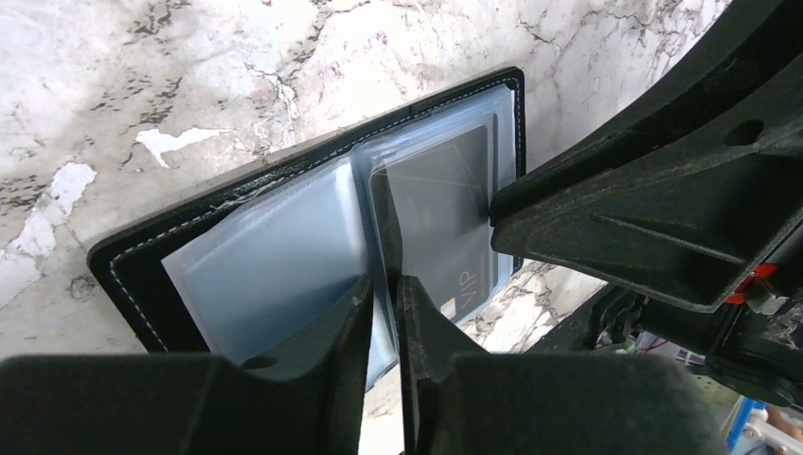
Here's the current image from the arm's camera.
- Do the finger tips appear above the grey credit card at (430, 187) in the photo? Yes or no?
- no
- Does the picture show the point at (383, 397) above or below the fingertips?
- below
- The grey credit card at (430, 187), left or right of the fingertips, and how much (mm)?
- right: 17 mm
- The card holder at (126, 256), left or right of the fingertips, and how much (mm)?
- left: 59 mm
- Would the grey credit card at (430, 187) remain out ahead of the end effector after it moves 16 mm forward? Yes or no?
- yes
